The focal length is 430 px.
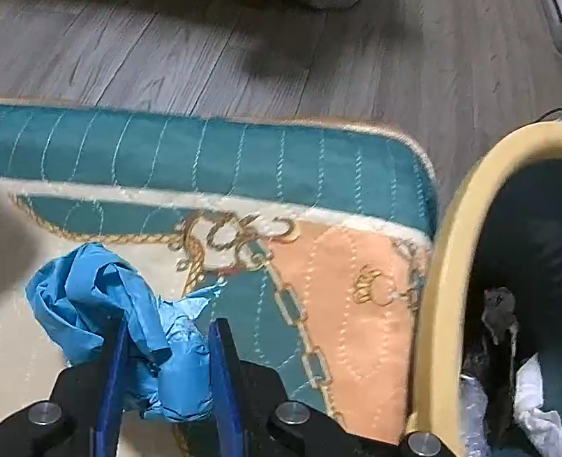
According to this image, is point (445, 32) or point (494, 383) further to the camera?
point (445, 32)

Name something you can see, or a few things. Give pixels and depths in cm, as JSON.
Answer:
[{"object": "crumpled blue glove", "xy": [118, 312], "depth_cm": 11.6}, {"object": "yellow-rimmed bin", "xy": [447, 263], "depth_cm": 16.7}]

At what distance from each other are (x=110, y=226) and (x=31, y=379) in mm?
80

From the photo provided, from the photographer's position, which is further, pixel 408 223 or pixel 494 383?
pixel 494 383

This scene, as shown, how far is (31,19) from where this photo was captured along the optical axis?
53.3cm

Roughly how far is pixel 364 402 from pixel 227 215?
0.327 ft

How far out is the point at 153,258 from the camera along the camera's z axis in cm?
18.0

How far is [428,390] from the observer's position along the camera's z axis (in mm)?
150

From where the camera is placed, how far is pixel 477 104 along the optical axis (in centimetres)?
56.7

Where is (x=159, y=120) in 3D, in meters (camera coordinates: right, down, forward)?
(-0.059, -0.054, 0.202)

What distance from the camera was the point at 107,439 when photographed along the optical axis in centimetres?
6.9

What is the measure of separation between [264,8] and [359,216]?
0.501 m

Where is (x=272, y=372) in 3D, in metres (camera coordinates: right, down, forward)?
(-0.001, 0.034, 0.097)

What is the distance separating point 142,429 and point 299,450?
4.34 inches

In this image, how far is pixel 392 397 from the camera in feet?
0.554

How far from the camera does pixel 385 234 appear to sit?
0.195 m

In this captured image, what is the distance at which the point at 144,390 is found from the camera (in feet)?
0.375

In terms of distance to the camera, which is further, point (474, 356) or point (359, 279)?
point (474, 356)
